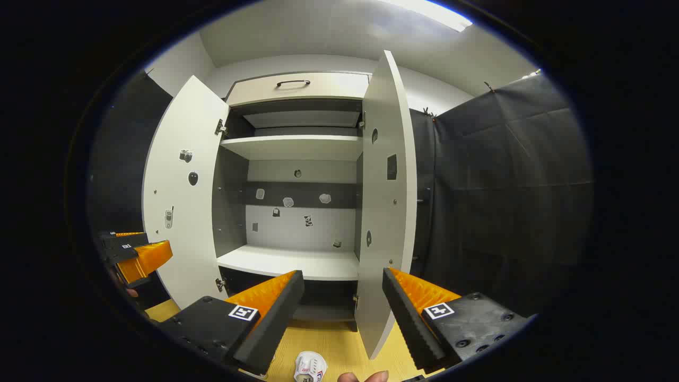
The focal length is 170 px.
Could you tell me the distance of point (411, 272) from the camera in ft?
3.27

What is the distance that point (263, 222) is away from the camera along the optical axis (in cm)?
70.1

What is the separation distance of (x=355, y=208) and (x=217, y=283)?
2.110 feet

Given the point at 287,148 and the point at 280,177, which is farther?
the point at 280,177

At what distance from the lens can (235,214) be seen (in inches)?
23.32

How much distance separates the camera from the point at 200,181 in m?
0.36

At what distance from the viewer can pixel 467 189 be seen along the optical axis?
0.80m

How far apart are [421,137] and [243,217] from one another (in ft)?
4.15

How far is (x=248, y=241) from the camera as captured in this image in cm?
68.7

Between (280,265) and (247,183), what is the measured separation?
1.505ft

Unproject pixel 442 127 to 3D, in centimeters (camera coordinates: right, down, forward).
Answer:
(76.9, -57.8, 102.1)

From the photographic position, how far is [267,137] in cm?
46.3

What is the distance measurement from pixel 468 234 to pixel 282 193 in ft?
3.35

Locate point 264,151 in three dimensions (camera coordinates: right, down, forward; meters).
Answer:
(-0.288, -0.188, 0.580)

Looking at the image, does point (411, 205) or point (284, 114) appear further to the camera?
point (284, 114)

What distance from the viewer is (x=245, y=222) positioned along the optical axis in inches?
27.00

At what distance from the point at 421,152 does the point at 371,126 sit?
87.6 centimetres

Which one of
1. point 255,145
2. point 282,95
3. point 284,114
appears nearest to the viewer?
point 282,95

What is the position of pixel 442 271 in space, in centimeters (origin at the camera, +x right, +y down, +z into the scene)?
(65.8, 56.1, 85.6)

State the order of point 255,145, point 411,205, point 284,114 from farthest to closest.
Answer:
point 284,114 > point 255,145 > point 411,205

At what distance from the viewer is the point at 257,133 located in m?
0.70

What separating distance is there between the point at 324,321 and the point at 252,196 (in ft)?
2.13

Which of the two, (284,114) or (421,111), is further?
(421,111)
